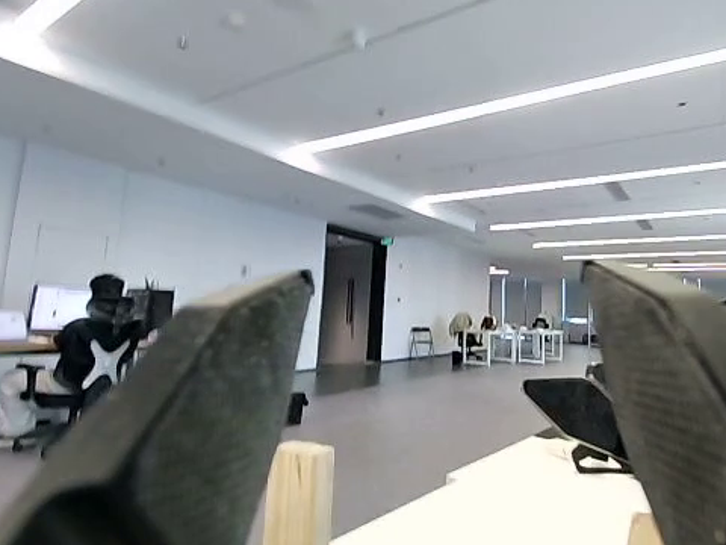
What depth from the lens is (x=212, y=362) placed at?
0.065 metres

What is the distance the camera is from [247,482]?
2.83 inches

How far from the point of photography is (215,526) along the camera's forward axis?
0.065 metres

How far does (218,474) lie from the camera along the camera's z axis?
0.217ft

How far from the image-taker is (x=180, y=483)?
0.060m

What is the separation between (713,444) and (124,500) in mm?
69

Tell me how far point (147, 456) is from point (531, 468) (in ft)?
2.713

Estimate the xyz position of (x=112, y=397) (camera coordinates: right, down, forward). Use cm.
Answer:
(-3.0, 1.5, 6.2)

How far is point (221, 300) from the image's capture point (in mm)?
75

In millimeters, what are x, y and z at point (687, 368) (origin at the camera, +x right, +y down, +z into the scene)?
(44, 13, 58)

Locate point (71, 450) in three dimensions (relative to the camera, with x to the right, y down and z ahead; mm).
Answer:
(-31, 19, 56)

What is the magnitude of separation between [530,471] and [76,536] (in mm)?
822

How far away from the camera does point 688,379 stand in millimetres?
57

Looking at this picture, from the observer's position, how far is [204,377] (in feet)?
0.209

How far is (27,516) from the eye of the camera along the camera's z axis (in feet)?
0.164
